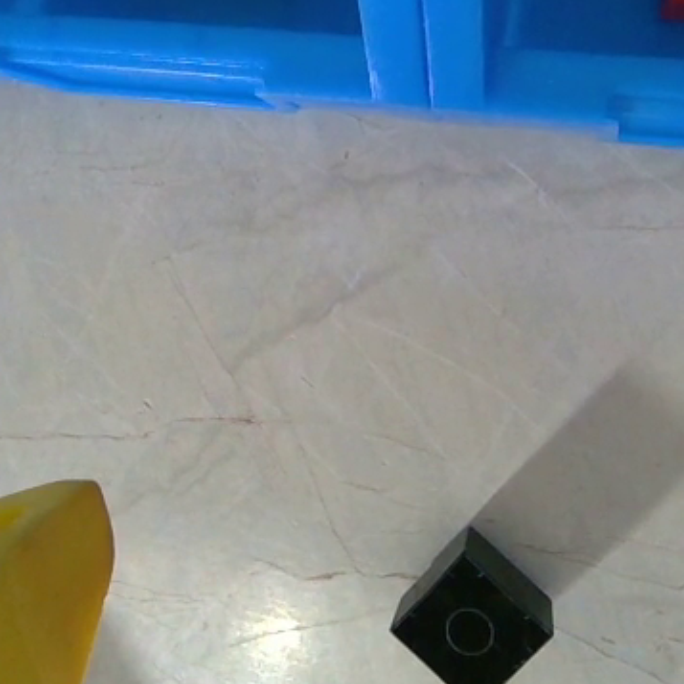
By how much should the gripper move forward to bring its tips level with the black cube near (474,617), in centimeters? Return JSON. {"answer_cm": 6.9}
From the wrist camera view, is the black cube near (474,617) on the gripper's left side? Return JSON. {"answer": false}
